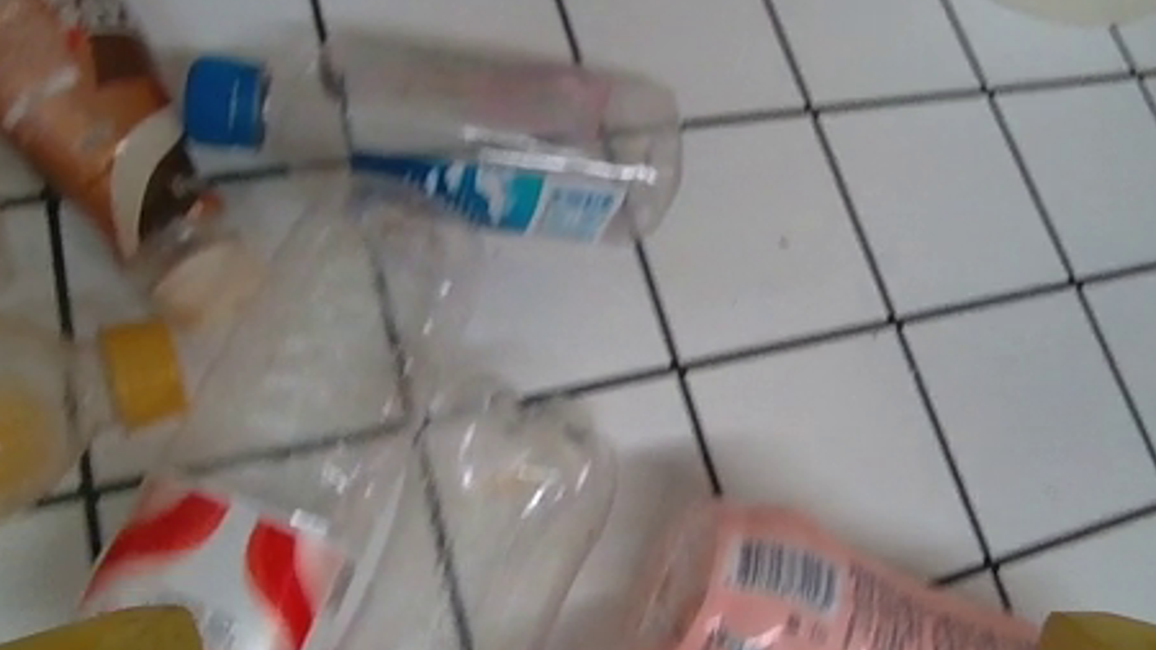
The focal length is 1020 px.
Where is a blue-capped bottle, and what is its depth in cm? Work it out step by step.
Pixel: (525, 142)
Endpoints: (187, 92), (679, 169)
Apparent size = √((679 - 187)² + (169 - 92)²) = 498 px
True size ≈ 16.3 cm
Distance = focal length · true size / apparent size = 1020 · 16.3 / 498 = 33.4 cm
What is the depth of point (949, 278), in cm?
43.1
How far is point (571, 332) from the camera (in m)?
0.371
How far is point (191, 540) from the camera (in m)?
0.248
